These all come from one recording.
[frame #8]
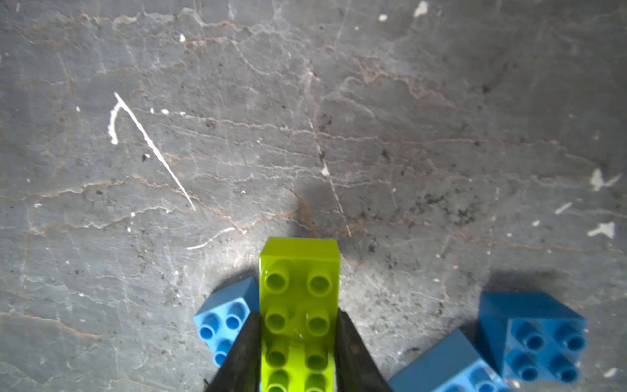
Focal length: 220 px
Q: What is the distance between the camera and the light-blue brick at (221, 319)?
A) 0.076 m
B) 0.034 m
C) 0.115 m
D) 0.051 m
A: C)
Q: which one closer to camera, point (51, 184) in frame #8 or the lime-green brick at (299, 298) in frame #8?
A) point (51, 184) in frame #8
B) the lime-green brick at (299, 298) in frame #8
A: B)
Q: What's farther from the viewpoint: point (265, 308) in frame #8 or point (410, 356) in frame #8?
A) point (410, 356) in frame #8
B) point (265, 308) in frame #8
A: A)
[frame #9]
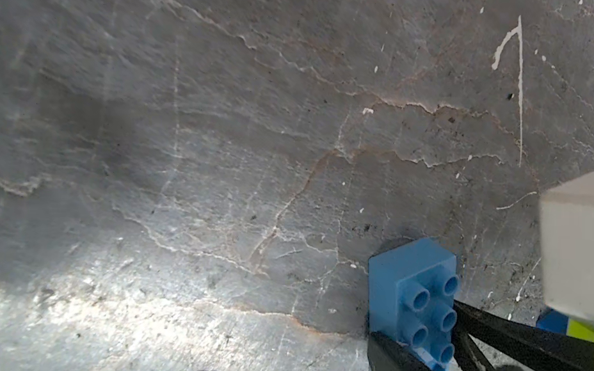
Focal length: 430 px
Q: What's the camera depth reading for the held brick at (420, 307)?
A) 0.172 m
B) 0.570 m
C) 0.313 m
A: A)
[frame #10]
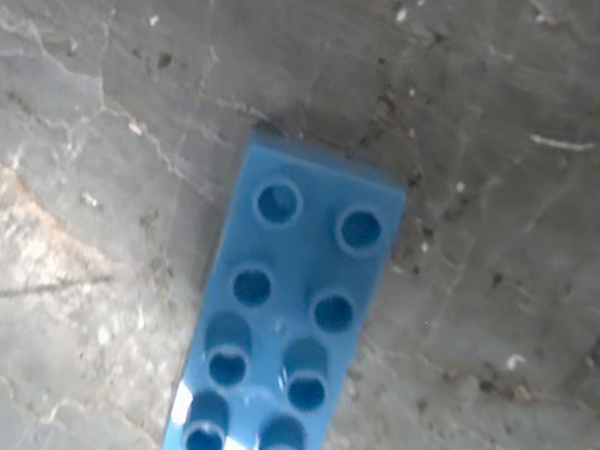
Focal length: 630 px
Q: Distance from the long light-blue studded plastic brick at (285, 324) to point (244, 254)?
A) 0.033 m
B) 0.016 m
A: B)
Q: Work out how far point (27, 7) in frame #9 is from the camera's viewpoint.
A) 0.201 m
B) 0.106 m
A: B)
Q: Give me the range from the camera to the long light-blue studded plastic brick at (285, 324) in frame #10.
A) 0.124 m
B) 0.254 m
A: A)
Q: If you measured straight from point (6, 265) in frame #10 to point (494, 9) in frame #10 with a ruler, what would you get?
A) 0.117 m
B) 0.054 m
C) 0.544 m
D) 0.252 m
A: A)
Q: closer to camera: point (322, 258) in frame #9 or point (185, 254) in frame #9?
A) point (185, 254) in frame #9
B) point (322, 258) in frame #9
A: A)
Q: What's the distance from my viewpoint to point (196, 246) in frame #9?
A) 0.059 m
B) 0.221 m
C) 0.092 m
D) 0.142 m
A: D)
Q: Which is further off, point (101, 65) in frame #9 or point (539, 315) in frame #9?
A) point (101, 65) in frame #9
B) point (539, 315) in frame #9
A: B)
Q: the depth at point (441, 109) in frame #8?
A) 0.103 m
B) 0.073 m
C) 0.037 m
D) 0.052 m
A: A)
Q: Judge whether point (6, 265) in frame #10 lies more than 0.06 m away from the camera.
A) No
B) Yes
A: B)
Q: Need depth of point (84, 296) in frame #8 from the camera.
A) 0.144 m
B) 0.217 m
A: A)
